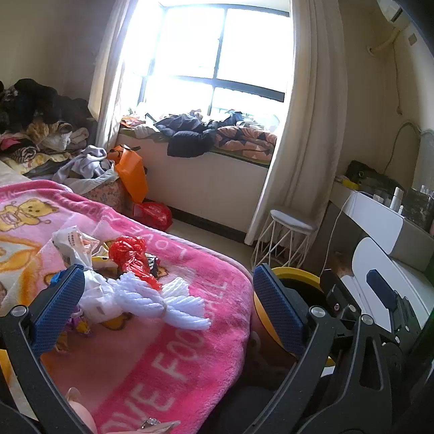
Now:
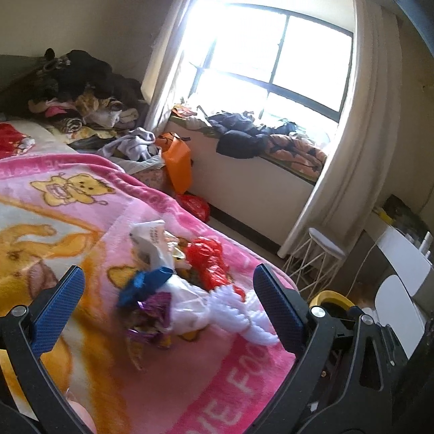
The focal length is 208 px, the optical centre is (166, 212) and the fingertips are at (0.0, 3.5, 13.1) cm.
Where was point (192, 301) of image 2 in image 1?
[94, 289]
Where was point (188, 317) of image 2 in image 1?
[93, 303]
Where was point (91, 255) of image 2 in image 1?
[30, 265]
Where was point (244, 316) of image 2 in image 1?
[151, 300]
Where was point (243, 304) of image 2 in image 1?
[152, 290]
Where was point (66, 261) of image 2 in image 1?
[12, 273]
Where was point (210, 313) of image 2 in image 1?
[114, 299]
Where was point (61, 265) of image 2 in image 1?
[8, 276]
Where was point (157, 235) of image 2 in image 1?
[73, 239]
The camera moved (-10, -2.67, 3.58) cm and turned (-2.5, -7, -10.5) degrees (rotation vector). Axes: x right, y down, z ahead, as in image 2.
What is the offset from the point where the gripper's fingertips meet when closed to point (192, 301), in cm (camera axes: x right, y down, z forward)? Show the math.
Same point in image 1: (94, 289)
Lens distortion: too large to triangulate
Depth by eye ~ 20.6 cm
Right of the camera ~ 2.8 cm
Down from the camera ~ 9.5 cm
Offset = (right, down, depth) - fingertips = (2.8, 9.5, 20.6) - (0.0, 3.5, 13.1) = (2.8, 6.0, 7.5) cm
Would closing now pinch that exact spot? no
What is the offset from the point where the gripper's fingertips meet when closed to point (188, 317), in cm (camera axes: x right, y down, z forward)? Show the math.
Same point in image 1: (93, 303)
Lens distortion: too large to triangulate
Depth by eye ~ 20.0 cm
Right of the camera ~ 2.4 cm
Down from the camera ~ 11.1 cm
Offset = (right, down, depth) - fingertips = (2.4, 11.1, 20.0) - (0.0, 3.5, 13.1) = (2.4, 7.6, 6.9) cm
Would closing now pinch that exact spot? no
